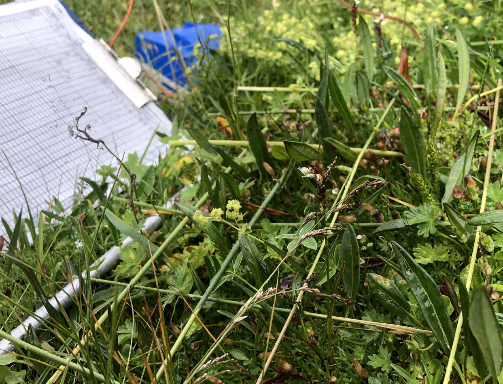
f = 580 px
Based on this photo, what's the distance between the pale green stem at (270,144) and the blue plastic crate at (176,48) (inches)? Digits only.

12.3

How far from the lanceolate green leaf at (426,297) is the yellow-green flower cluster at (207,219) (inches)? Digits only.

5.9

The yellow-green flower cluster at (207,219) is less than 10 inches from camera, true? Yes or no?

no

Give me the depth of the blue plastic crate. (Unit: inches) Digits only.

29.3

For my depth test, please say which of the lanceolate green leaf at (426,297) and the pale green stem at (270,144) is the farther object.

pale green stem

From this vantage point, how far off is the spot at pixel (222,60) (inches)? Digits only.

27.5

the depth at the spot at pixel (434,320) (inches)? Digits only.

14.1

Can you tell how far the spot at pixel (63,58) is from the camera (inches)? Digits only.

24.6

